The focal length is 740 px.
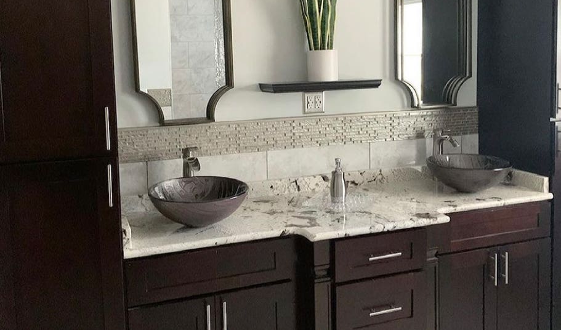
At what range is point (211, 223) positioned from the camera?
2780 millimetres

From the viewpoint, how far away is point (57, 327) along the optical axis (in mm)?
2456

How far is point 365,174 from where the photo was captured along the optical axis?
3510 mm

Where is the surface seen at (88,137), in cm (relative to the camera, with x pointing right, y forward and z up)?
(-61, 240, 9)

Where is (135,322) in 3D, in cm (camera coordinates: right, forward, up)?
(-50, 260, -55)

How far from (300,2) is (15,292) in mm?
1690

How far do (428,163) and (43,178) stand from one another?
1764 millimetres

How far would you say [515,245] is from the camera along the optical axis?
324cm

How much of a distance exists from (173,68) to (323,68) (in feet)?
2.12

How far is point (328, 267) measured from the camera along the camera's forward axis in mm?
2768

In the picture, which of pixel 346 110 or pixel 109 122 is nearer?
pixel 109 122

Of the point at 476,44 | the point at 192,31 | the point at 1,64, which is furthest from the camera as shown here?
the point at 476,44

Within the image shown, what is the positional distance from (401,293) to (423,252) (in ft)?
0.61

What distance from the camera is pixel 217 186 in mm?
3066

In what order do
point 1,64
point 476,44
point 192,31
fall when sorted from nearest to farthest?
point 1,64, point 192,31, point 476,44

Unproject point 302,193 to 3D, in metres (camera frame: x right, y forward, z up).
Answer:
(0.10, 3.37, -0.13)

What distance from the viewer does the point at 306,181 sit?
133 inches

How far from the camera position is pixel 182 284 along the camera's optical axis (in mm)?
2647

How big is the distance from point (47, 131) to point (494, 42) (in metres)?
2.18

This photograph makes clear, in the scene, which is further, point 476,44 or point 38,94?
point 476,44

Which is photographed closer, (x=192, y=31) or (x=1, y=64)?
(x=1, y=64)

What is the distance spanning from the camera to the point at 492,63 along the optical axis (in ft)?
11.7

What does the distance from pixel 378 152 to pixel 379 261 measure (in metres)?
0.82
